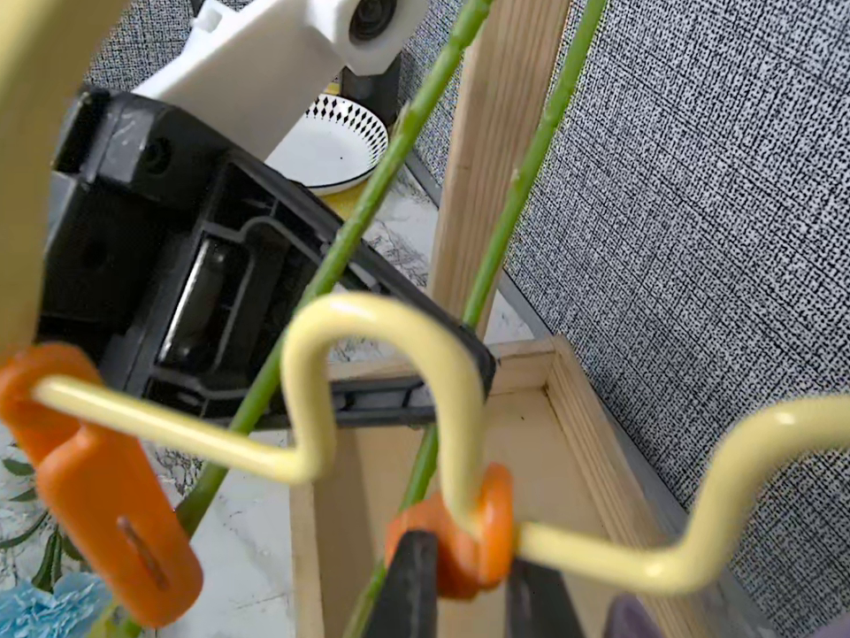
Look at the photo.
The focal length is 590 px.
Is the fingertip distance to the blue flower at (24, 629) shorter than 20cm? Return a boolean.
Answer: False
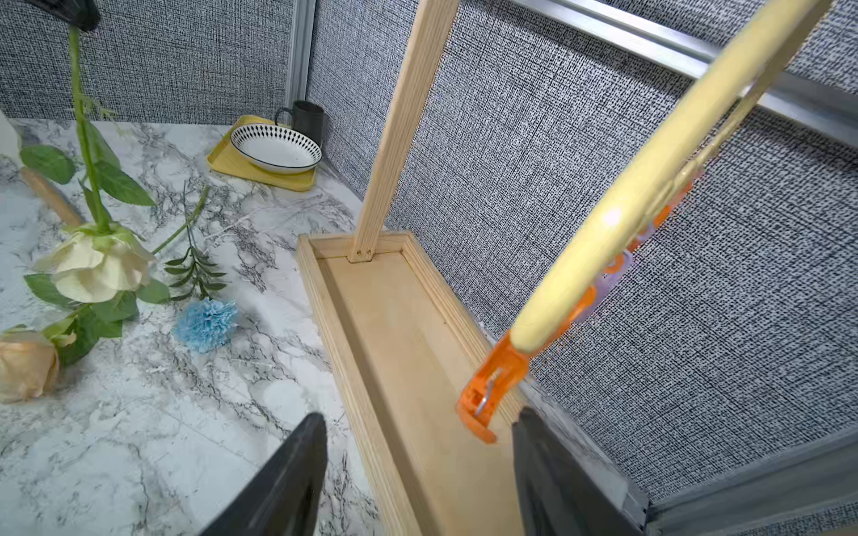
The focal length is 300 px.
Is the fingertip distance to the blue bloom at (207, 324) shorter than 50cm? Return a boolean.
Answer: True
